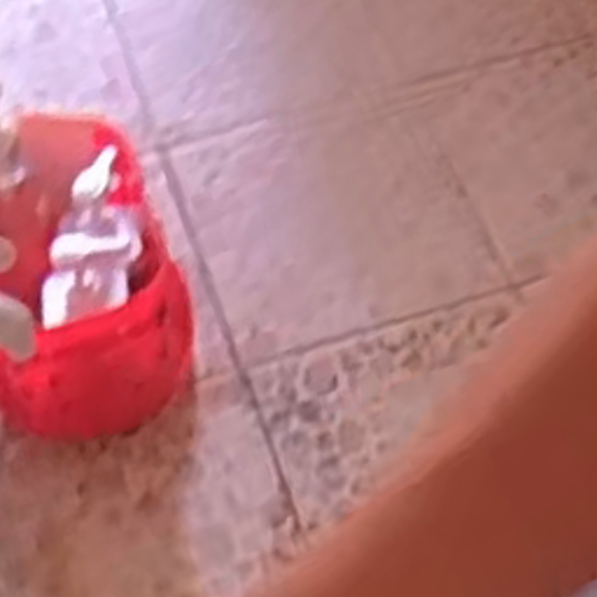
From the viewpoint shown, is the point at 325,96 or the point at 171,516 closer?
the point at 171,516

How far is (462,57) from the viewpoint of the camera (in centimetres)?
166.9

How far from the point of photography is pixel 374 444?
142.4 centimetres

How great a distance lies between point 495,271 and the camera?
1.526m

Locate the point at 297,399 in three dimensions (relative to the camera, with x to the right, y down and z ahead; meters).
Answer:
(0.000, 0.097, 1.440)

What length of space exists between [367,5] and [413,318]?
17.03 inches

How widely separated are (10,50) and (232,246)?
0.362 metres

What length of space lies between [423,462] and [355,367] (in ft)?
3.438

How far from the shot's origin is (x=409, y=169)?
1.596m

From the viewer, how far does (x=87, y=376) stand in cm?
130.2

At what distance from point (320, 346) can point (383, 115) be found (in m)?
0.306

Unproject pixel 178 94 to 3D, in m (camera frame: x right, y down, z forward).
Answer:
(-0.134, -0.228, 1.646)

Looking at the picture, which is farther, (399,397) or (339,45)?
(339,45)

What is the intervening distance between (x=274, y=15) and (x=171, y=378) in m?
0.521

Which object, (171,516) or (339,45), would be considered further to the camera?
(339,45)

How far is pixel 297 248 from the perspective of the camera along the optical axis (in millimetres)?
1542

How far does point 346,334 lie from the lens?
1.485 m

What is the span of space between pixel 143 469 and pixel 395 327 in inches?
11.32

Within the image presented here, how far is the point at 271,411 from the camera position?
143.2 centimetres

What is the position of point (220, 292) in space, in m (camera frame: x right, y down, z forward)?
(-0.079, -0.007, 1.513)

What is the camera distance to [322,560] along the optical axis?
1.363 feet
